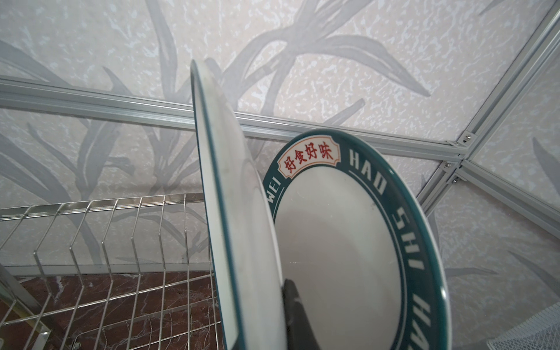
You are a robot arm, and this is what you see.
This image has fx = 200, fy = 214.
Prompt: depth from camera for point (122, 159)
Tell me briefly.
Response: Depth: 36.8 centimetres.

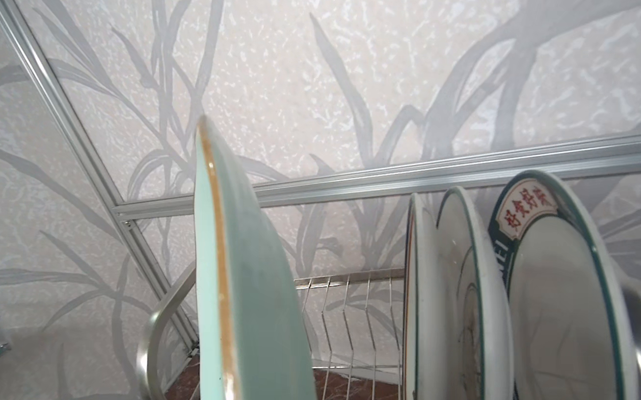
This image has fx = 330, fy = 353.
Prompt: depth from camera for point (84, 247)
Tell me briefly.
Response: Depth: 67.9 centimetres.

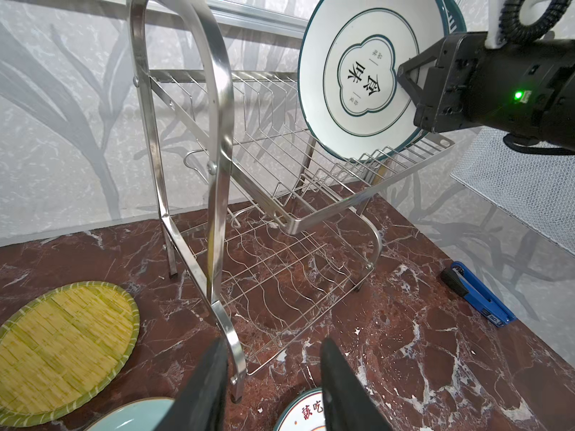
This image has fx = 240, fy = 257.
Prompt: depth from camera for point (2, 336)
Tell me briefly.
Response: Depth: 31.3 centimetres.

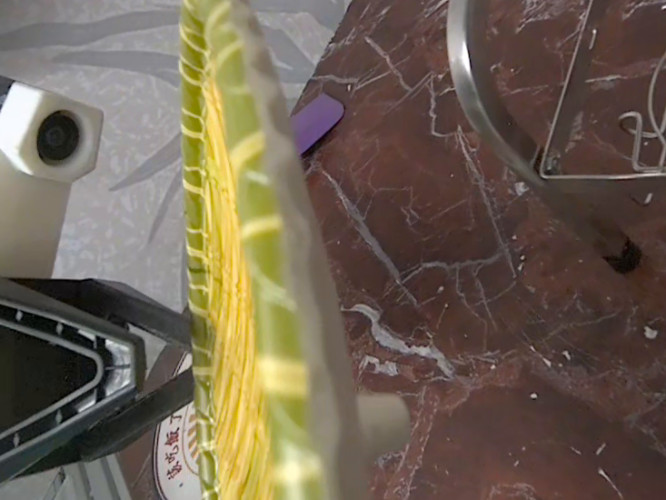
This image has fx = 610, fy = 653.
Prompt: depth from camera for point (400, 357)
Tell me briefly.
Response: Depth: 40.2 centimetres.

